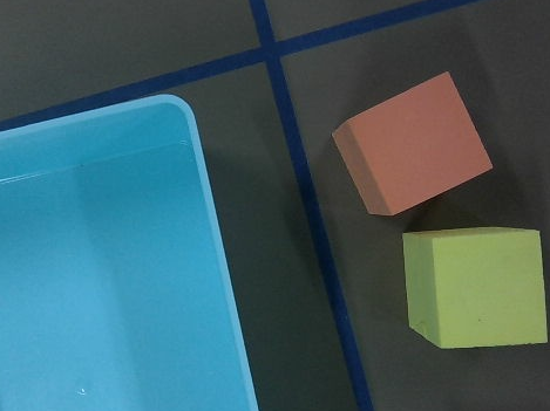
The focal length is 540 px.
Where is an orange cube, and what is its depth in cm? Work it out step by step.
Position in the image: (412, 146)
Opposite edges: (388, 100), (434, 196)
Apparent span = √((434 - 388)² + (196 - 100)²) = 106 px
Physical span ≈ 6.0 cm
Depth = focal length × physical span / apparent span = 540 × 6.0 / 106 = 30.6 cm
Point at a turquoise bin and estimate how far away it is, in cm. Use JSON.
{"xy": [42, 348], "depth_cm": 37.5}
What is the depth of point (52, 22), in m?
0.369
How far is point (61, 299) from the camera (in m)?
0.373
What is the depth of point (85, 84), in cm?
37.0
